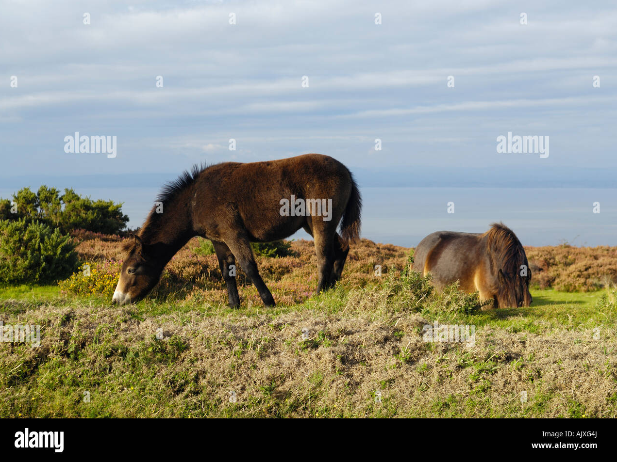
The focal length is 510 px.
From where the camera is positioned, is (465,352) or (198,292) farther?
(198,292)

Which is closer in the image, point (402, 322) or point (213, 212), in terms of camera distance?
point (402, 322)

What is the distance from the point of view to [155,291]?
35.5 ft

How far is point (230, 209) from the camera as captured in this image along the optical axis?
9.10 meters

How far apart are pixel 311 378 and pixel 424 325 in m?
2.10

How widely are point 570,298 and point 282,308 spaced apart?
282 inches

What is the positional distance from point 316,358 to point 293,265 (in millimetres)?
7448

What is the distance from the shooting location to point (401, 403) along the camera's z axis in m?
5.63

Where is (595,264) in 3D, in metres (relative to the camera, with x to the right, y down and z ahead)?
(8.42, 1.00, 14.91)

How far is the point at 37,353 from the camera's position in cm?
642

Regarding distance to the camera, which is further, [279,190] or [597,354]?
[279,190]

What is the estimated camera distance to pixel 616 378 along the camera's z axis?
20.3ft

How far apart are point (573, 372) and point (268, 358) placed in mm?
3717

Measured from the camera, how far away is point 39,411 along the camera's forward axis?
5691 millimetres

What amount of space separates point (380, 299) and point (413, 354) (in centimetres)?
186

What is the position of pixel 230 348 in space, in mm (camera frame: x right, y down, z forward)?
(-987, 1482, 6385)

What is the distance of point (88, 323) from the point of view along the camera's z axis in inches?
274

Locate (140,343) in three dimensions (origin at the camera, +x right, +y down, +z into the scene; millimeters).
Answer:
(-2130, 1424, 6391)

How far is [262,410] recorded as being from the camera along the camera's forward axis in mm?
5564

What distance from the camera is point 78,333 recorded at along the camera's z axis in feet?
21.9

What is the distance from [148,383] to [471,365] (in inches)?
152
